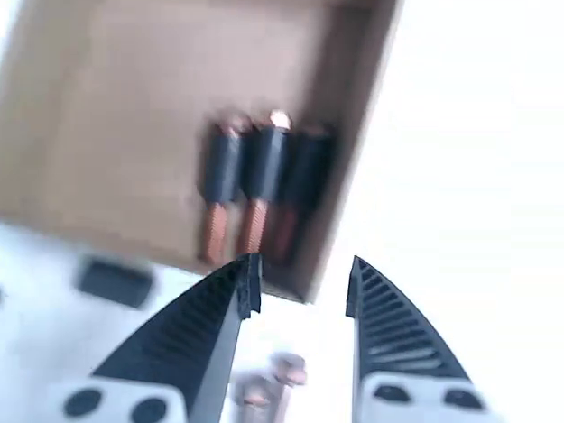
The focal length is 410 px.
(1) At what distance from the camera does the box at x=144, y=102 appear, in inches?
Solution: 8.3 in
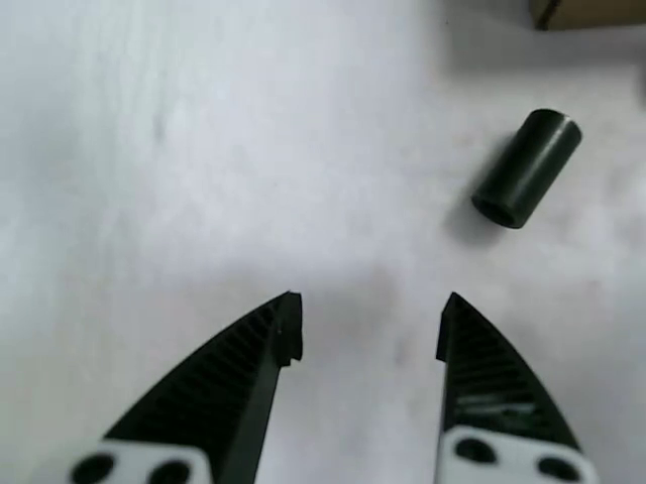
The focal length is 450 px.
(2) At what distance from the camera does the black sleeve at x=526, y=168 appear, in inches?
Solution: 5.4 in
